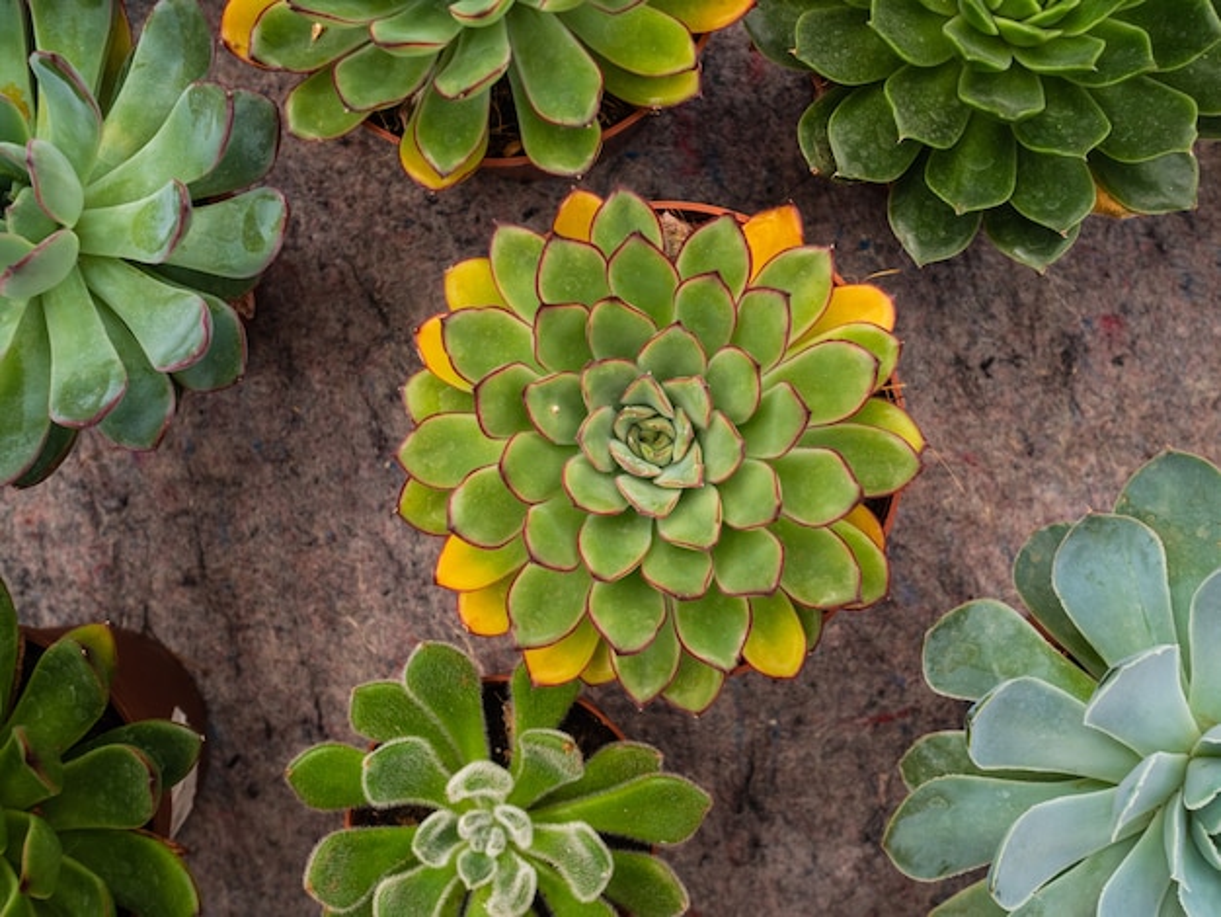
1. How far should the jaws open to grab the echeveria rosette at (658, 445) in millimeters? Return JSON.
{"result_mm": 117}
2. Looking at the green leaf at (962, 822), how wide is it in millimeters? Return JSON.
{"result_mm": 23}
